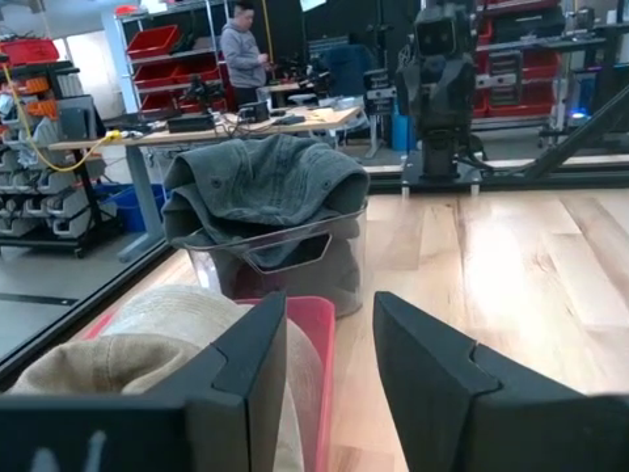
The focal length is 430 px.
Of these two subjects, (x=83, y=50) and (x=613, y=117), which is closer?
(x=613, y=117)

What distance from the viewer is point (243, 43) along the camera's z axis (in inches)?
125.58

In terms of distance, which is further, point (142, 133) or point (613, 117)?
point (142, 133)

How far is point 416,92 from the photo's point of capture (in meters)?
0.495

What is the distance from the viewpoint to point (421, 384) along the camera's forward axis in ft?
0.248

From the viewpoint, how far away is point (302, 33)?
335.8cm

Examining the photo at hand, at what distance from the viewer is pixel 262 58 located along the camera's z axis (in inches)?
128.69

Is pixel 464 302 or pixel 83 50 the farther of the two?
pixel 83 50

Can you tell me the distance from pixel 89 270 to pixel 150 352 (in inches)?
116.01

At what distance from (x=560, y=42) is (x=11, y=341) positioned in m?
4.560

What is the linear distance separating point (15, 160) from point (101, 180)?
0.800 meters

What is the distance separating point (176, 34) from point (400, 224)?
4.302 m

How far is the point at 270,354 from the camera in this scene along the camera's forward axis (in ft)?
0.255

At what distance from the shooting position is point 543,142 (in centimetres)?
417.9

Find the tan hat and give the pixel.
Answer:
(139, 353)

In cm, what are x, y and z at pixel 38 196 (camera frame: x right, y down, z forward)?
(-199.2, -28.9, 294.5)

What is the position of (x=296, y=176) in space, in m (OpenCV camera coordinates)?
(-0.017, -0.055, 0.391)

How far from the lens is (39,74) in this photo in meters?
2.627
